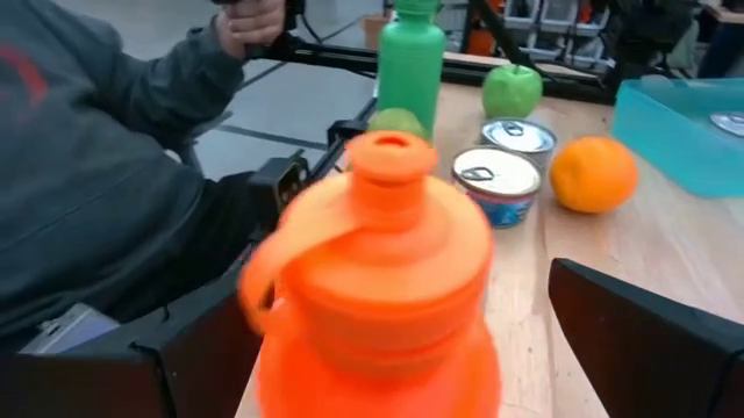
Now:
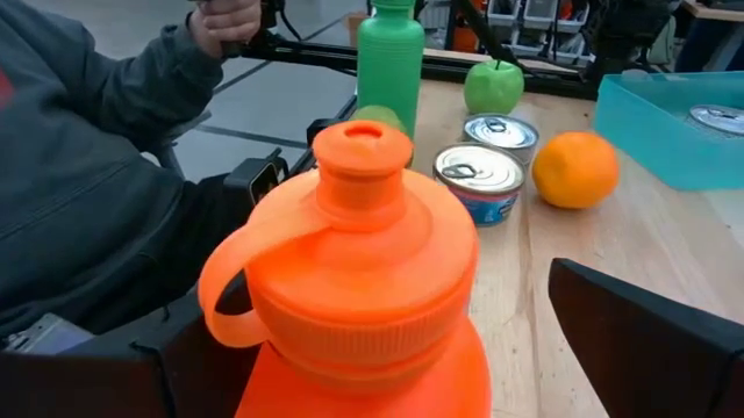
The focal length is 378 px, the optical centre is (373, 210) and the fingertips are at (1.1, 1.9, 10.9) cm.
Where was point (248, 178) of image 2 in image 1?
[274, 176]
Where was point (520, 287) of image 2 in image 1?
[536, 288]
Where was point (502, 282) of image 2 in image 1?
[518, 283]
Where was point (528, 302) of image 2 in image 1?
[543, 303]
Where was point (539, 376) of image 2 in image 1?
[555, 375]
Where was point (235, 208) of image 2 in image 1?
[260, 205]
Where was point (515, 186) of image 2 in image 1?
[532, 189]
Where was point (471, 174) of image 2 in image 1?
[489, 177]
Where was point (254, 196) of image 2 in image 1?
[278, 194]
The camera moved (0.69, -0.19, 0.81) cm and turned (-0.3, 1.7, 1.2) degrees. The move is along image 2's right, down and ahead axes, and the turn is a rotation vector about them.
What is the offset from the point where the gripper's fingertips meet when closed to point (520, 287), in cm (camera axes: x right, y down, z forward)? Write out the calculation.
Same point in image 1: (536, 288)
Lens distortion: small
Corrected for the turn = (536, 288) rotated by (0.3, -1.7, -1.2) degrees = (524, 282)
Shift in y = 282 - 287 = -5 px, too small to triangulate
Estimated depth ≈ 29.4 cm
Right of the camera = (x - centre x) · depth / focal length = (520 - 373) · 29.4 / 378 = 11.4 cm
Down from the camera = (y - centre y) · depth / focal length = (287 - 210) · 29.4 / 378 = 6.0 cm
From the fingertips = (right, down, depth) - fingertips = (11.4, 6.0, 29.4) - (1.1, 1.9, 10.9) = (10.3, 4.1, 18.5) cm
Between the fingers? no
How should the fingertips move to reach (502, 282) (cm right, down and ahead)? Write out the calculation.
Same point in image 1: (518, 283)
Lens distortion: small
Corrected for the turn = (518, 283) rotated by (0.3, -1.7, -1.2) degrees = (507, 277)
Shift in x = 507 - 502 = 5 px, too small to triangulate
Estimated depth ≈ 29.6 cm
Right of the camera = (x - centre x) · depth / focal length = (502 - 373) · 29.6 / 378 = 10.1 cm
Down from the camera = (y - centre y) · depth / focal length = (282 - 210) · 29.6 / 378 = 5.6 cm
From the fingertips = (right, down, depth) - fingertips = (10.1, 5.6, 29.6) - (1.1, 1.9, 10.9) = (9.0, 3.7, 18.7) cm
Between the fingers? no
